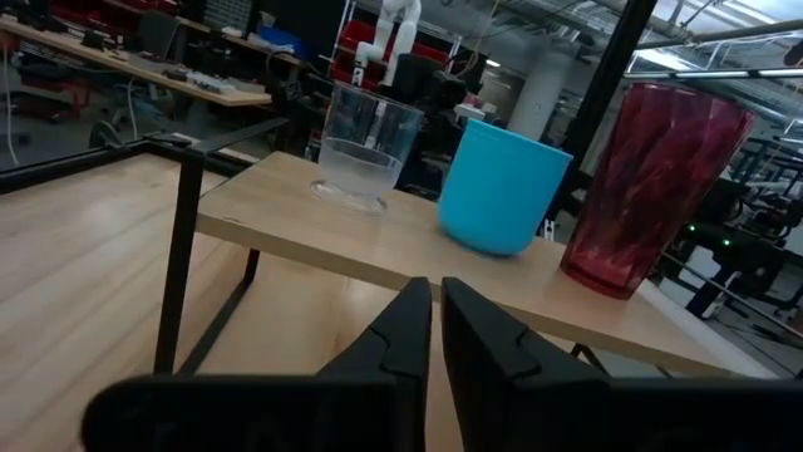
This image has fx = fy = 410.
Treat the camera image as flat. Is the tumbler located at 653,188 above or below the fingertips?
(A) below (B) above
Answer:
B
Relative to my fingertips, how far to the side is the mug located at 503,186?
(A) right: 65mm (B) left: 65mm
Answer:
A
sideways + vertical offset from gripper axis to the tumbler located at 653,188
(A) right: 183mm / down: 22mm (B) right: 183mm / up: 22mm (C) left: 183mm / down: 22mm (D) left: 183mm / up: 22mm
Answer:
A
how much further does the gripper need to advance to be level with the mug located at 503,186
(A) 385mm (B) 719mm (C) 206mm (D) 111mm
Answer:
C
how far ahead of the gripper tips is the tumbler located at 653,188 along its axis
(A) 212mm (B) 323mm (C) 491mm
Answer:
A
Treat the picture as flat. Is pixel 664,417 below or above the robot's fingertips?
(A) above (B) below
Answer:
B
